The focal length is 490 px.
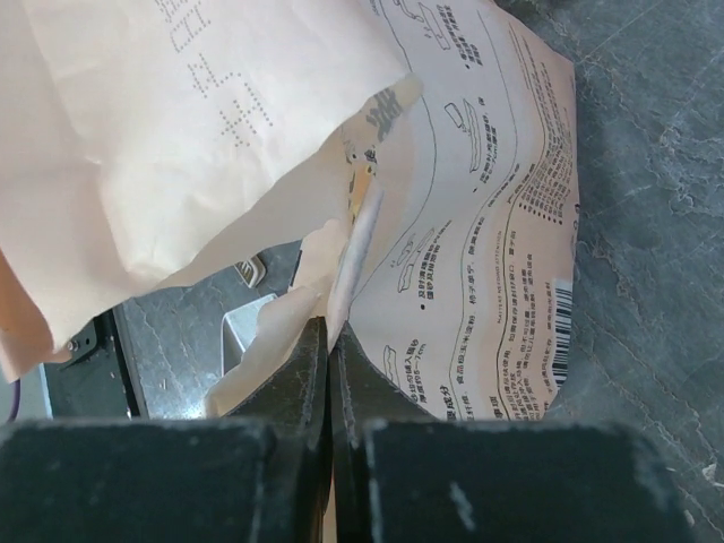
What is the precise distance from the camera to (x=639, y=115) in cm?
27.1

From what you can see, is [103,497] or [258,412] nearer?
[103,497]

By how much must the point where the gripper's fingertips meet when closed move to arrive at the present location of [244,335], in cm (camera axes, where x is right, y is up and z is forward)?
(-8.0, -3.1, 22.0)

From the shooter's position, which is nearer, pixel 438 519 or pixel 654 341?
pixel 438 519

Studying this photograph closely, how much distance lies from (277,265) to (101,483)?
0.350 metres

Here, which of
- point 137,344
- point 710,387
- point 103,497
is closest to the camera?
point 103,497

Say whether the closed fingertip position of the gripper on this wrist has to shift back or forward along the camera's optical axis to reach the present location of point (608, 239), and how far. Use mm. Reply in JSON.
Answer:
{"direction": "forward", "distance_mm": 123}

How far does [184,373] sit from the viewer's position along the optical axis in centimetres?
41.1

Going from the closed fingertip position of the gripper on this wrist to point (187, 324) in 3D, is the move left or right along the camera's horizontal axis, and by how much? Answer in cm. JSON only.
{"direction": "left", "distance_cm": 14.2}

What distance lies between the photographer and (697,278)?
0.251 metres

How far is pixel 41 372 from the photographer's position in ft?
1.667

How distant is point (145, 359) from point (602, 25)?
43.1 cm

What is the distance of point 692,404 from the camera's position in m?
0.247

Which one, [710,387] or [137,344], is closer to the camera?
[710,387]

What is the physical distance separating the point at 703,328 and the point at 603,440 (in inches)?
10.33

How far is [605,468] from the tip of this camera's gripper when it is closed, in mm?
119

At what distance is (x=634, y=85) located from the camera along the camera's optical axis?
0.274 m

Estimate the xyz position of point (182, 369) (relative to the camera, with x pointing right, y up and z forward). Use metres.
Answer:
(-0.156, -0.085, 0.414)

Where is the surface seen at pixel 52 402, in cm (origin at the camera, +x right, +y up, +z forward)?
(-32.6, -13.8, 49.2)

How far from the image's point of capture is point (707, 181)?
0.833 feet

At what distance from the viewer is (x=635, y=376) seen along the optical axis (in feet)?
0.850

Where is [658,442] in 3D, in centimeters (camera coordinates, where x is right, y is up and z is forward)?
(14.9, -8.6, 25.1)

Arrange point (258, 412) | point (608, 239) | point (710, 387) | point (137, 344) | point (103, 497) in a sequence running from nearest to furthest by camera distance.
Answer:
point (103, 497), point (258, 412), point (710, 387), point (608, 239), point (137, 344)

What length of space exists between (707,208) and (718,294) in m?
0.043

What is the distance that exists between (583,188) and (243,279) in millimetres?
251

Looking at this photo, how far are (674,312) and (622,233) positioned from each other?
48 mm

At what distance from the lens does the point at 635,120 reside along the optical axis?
0.894ft
